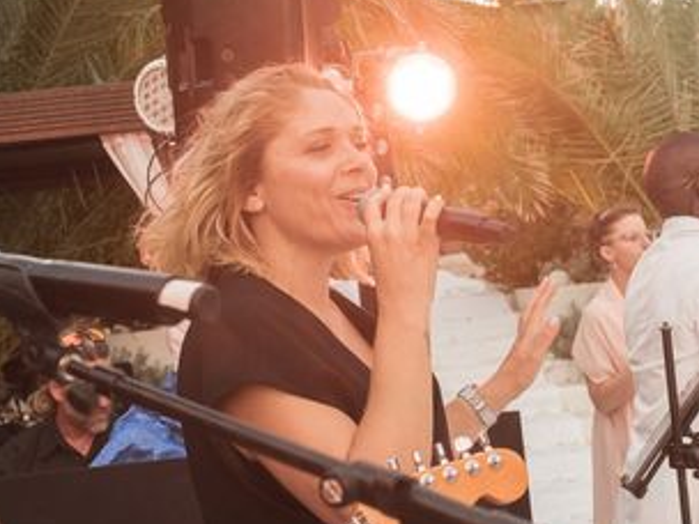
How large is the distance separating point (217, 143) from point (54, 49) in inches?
272

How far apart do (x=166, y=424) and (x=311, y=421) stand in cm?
275

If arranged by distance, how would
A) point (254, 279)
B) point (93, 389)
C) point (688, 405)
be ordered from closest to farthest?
point (93, 389), point (254, 279), point (688, 405)

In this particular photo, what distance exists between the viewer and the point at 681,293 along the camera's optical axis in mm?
4176

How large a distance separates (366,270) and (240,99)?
2.09 ft

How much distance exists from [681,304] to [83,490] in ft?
6.53

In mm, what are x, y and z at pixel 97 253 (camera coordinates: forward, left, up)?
(10709, 1766, 57)

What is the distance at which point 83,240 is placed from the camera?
10.4 m

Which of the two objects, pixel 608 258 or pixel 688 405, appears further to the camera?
pixel 608 258

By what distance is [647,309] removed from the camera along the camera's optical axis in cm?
433

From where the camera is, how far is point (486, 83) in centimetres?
1078

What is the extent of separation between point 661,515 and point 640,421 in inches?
13.6

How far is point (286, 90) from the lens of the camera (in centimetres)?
289

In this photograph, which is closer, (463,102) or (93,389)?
(93,389)

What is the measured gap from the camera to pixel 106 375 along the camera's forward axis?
5.68 ft

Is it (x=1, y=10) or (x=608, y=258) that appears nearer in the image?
(x=608, y=258)

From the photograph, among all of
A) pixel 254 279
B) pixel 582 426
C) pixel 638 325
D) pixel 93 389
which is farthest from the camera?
pixel 582 426

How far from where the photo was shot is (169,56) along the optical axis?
17.3 feet

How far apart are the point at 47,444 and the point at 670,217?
2705 mm

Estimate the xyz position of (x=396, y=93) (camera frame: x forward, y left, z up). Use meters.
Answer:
(4.83, -0.15, 0.53)

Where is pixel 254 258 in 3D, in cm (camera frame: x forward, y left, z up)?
(281, 17, 1)

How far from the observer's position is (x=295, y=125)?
9.29 ft

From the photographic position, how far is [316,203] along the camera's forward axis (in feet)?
9.15
